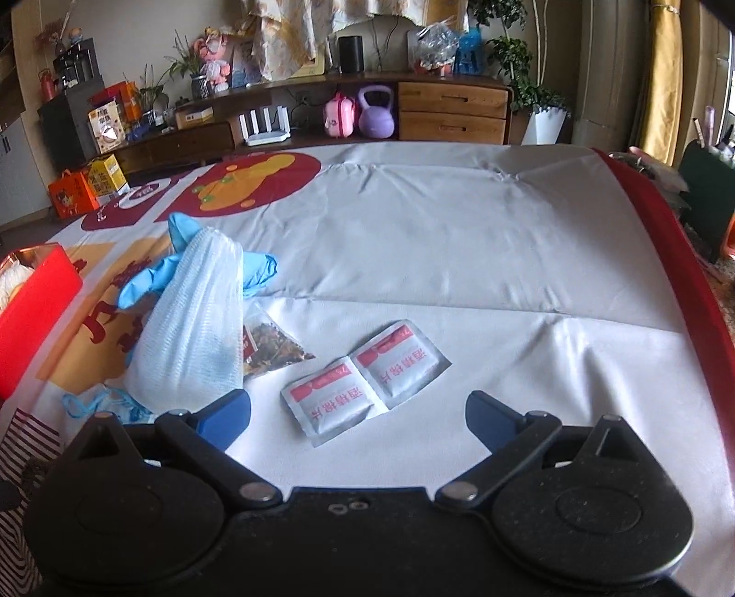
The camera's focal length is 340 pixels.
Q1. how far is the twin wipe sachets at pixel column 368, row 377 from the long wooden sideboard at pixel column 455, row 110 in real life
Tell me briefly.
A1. They're about 1540 mm apart.

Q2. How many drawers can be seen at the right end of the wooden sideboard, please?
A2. Two drawers can be seen there.

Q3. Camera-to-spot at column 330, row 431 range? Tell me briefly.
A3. Around 190 mm.

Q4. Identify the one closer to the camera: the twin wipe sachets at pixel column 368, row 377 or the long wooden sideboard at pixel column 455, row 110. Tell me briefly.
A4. The twin wipe sachets are closest.

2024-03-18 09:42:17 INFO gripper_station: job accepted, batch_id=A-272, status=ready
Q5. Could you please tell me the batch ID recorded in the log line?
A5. The batch ID recorded is A-272.

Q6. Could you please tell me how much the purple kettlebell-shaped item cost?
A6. I'm afraid the photo doesn't show what it cost, so I can't tell.

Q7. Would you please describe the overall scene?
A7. A black gripper reaches over a surface covered with a pale cloth that has a red border and printed designs. Packets, a white mesh item and something blue and crumpled lie on the cloth, with a red box at the left. Behind it is a wooden sideboard holding plants, a pink figure and various household things.

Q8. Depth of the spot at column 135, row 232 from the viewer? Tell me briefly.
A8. It's roughly 393 mm from the lens.

